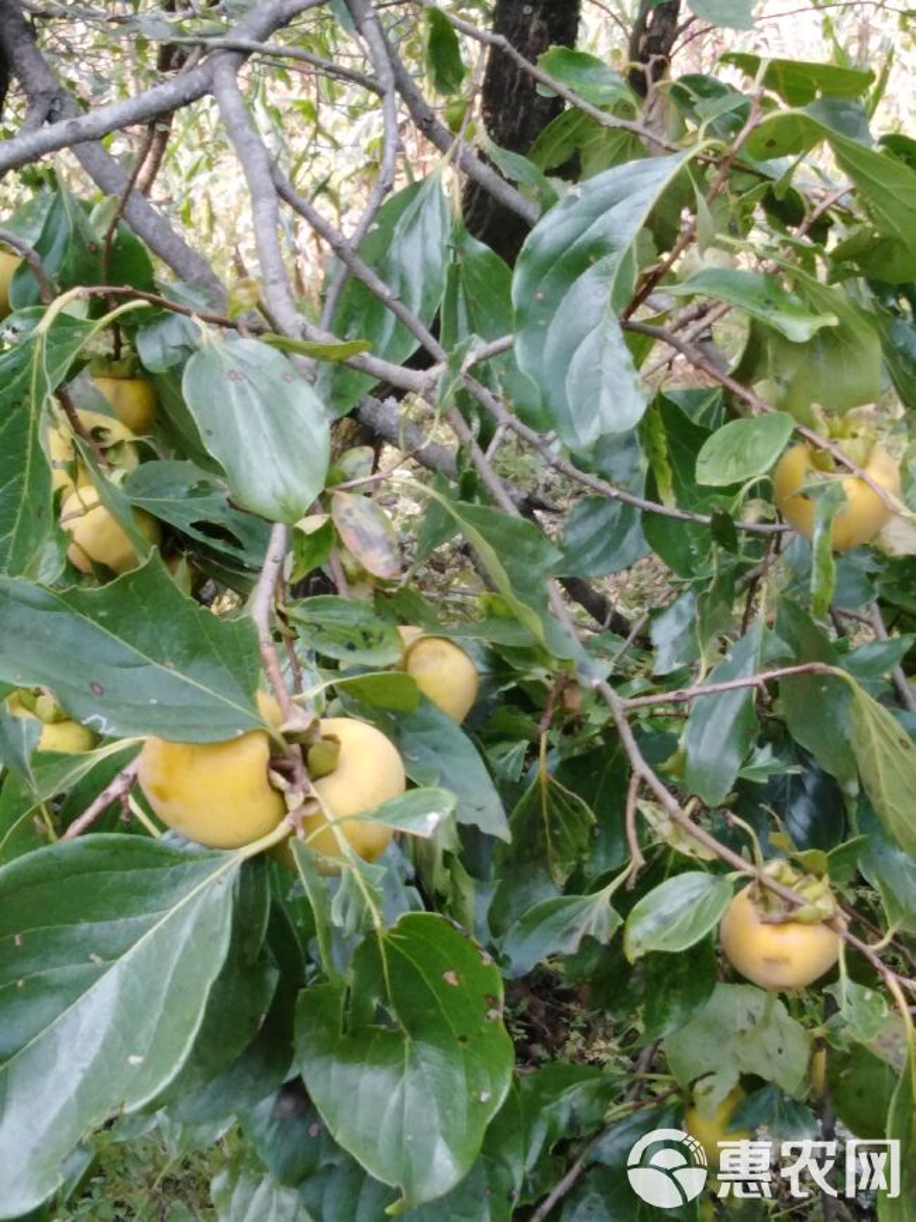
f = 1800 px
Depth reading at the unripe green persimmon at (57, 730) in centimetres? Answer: 92.2
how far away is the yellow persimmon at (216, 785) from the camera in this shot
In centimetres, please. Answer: 72.4
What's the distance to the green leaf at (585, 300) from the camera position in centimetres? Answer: 90.4
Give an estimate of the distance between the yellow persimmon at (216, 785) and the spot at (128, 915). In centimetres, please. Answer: 6.7
